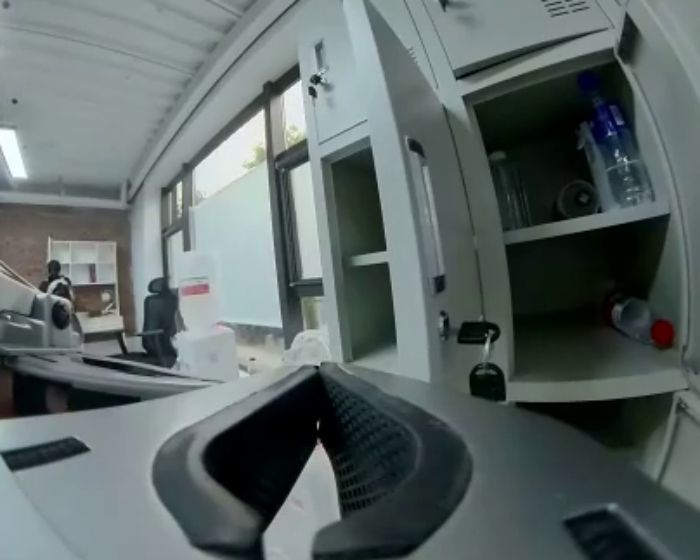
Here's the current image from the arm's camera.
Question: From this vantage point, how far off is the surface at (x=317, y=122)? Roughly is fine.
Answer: about 19 inches

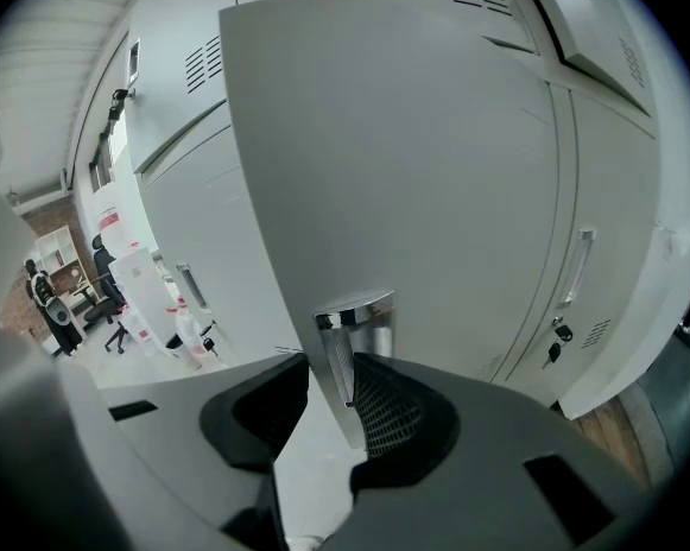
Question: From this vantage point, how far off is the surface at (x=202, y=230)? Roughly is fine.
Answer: about 8 inches

